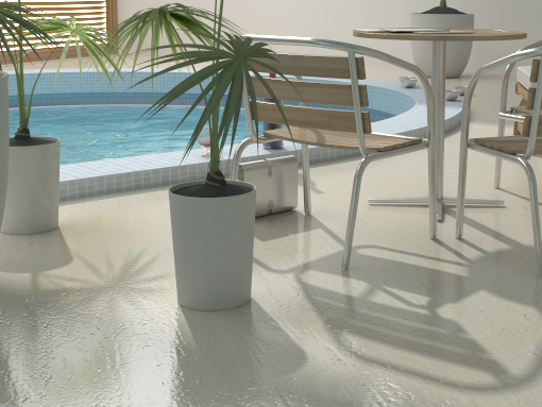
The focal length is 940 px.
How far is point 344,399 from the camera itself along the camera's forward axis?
2.10m

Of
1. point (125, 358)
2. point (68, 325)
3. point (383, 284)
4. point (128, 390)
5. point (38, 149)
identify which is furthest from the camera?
point (38, 149)

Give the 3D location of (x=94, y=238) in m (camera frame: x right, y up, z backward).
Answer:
(-0.63, -0.12, -3.46)

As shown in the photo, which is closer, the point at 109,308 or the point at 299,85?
the point at 109,308

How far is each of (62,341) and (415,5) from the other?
8.61 metres

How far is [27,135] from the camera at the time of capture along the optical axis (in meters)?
3.53

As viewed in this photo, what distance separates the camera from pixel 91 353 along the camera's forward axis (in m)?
2.40

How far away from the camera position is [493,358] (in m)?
2.29

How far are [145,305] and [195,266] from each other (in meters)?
0.20

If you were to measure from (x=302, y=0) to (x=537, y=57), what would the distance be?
2.93 meters

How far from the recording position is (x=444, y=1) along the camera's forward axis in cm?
928

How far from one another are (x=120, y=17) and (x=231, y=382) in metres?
10.8

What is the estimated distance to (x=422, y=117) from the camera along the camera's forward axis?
19.4 ft

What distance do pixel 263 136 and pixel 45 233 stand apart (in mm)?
865

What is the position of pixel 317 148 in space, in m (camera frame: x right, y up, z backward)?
(0.24, 0.28, -4.84)

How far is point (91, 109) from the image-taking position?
29.5 ft

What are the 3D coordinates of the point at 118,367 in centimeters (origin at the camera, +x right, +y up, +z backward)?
(-36, -38, -231)

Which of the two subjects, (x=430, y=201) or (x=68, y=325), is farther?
(x=430, y=201)

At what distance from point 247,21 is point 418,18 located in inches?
117

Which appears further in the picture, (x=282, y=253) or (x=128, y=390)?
(x=282, y=253)

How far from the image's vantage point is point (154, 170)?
14.1 ft

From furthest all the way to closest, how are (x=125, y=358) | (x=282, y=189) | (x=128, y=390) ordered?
(x=282, y=189)
(x=125, y=358)
(x=128, y=390)

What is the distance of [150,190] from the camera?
424cm
